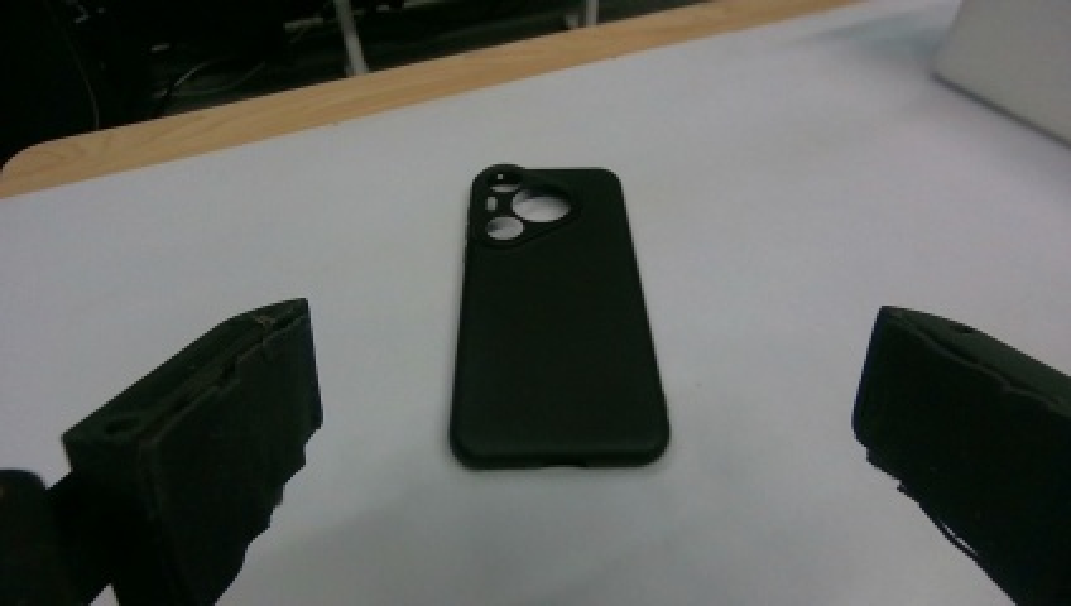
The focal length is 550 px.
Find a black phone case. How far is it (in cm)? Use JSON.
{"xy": [559, 400], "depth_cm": 19.8}
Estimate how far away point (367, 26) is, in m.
1.888
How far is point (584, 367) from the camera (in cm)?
20.7
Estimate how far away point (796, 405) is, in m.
0.207
